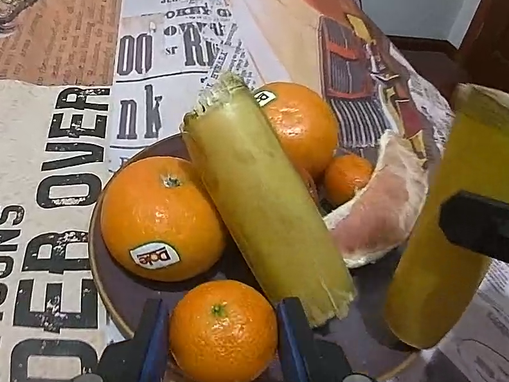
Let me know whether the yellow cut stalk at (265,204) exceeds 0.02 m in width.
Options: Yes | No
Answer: Yes
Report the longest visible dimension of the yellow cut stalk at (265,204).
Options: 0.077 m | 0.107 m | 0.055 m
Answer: 0.107 m
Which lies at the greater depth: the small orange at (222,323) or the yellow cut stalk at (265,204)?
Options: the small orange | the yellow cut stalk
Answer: the yellow cut stalk
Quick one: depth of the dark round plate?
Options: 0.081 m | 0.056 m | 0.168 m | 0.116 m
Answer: 0.168 m
